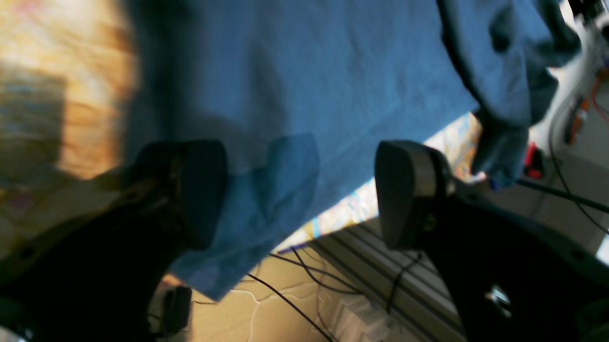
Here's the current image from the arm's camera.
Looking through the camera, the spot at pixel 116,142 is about 9.6 cm away.
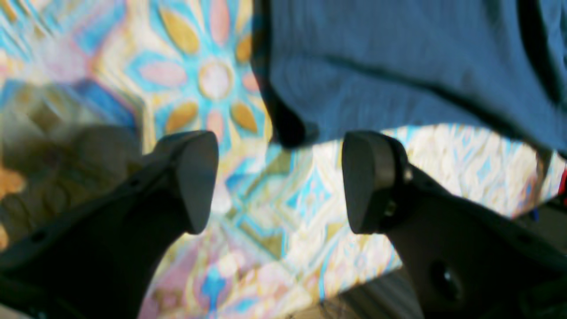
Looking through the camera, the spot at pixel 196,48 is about 10.0 cm away.
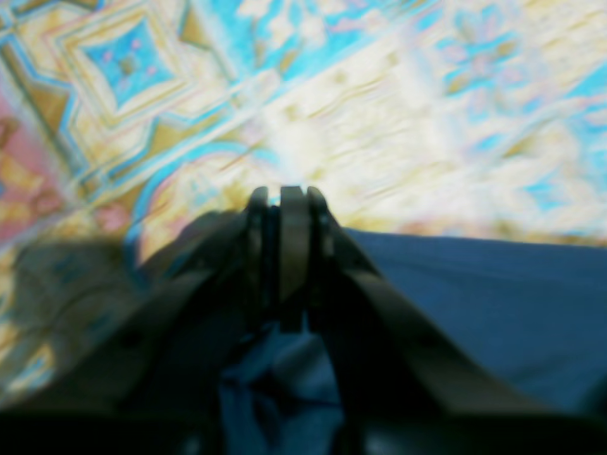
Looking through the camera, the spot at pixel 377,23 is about 18.8 cm away.
